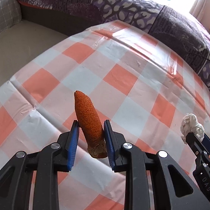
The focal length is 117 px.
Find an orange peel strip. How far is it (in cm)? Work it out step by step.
Position in the image: (87, 115)
Edge pixels: (80, 127), (100, 121)
Size in pixels = sqrt((100 - 80)**2 + (127 - 121)**2) = 21 px
Actual size ~ 2.0 cm
Depth = focal length * actual size / size in pixels = 117 * 2.0 / 21 = 11.1 cm
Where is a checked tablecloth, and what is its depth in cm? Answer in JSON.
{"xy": [131, 87], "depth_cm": 21.8}
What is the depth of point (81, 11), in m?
0.457
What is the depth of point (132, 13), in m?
0.352
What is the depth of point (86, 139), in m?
0.108
